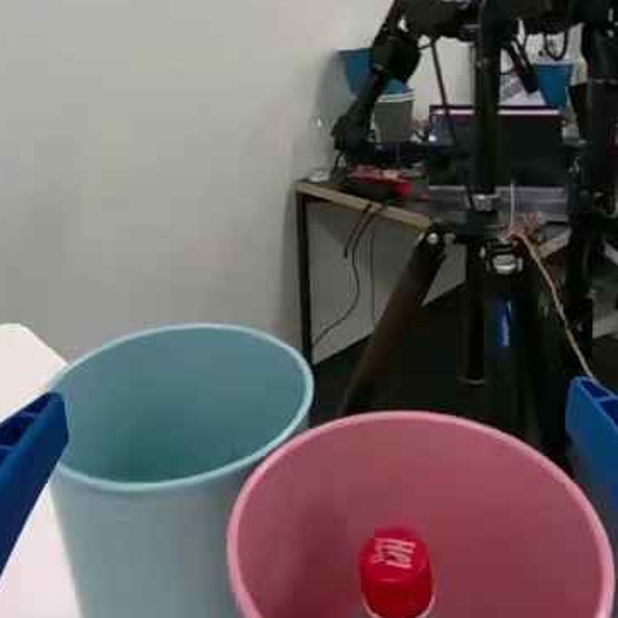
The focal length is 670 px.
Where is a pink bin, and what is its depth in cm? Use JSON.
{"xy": [532, 579], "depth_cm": 33.2}
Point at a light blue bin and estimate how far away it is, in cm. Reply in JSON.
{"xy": [148, 421], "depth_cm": 47.8}
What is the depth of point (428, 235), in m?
0.890
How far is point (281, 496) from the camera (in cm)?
34.4
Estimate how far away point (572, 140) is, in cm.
207.3
